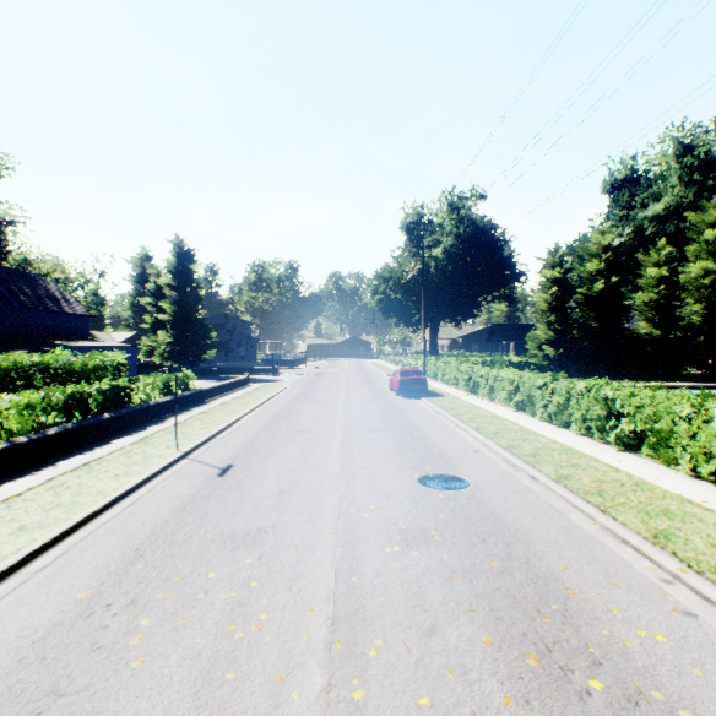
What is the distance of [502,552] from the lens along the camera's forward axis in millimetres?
5763

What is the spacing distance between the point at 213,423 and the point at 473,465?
9964 millimetres

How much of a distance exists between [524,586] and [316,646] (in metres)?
2.66

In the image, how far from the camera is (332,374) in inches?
1737

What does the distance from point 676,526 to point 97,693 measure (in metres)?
7.83

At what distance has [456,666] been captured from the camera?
3.72 m

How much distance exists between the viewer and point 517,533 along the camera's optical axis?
633 cm

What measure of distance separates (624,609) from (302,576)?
12.3ft

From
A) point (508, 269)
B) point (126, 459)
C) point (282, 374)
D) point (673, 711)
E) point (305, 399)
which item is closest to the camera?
point (673, 711)

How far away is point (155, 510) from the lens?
7.25 m

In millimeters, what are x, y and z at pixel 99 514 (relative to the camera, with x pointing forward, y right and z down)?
(7113, -4739, 2867)

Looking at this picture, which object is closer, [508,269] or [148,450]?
[148,450]

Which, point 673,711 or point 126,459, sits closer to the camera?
point 673,711

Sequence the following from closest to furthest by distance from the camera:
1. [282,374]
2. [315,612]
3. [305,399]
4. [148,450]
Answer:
[315,612]
[148,450]
[305,399]
[282,374]

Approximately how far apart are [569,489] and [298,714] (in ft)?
21.8

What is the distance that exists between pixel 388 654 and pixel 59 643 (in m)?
3.34

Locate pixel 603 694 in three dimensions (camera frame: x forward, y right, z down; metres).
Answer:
(3.44, 2.09, 2.86)

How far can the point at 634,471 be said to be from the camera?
910cm

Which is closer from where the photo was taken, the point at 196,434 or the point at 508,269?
the point at 196,434

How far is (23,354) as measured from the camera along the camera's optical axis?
16.7 m

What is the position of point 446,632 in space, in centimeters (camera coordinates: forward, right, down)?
(416, 92, 285)

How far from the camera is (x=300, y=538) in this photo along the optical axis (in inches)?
242

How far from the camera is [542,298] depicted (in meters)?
36.5
